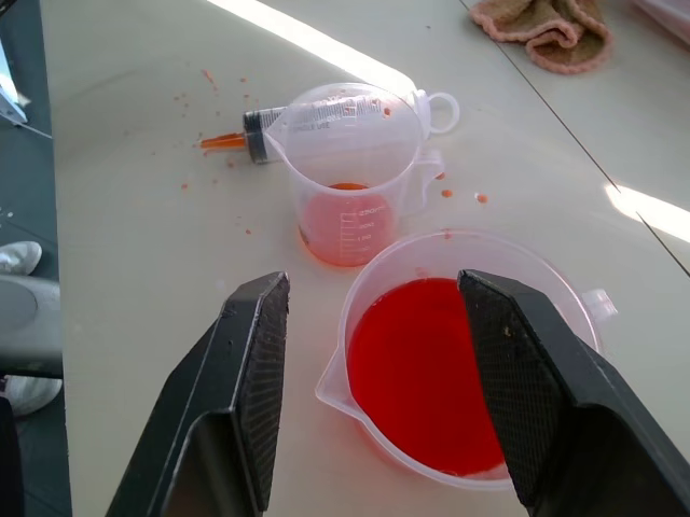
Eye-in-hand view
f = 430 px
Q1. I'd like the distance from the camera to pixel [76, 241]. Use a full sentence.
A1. Seen from the camera, pixel [76, 241] lies at a depth of 287 mm.

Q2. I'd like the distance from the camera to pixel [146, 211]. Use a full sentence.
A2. Seen from the camera, pixel [146, 211] lies at a depth of 300 mm.

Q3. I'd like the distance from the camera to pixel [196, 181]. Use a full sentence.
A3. Seen from the camera, pixel [196, 181] lies at a depth of 312 mm.

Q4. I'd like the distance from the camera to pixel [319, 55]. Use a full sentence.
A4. Seen from the camera, pixel [319, 55] lies at a depth of 380 mm.

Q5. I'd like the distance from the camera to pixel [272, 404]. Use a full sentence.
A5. Seen from the camera, pixel [272, 404] lies at a depth of 76 mm.

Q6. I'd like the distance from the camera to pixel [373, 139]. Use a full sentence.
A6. Seen from the camera, pixel [373, 139] lies at a depth of 255 mm.

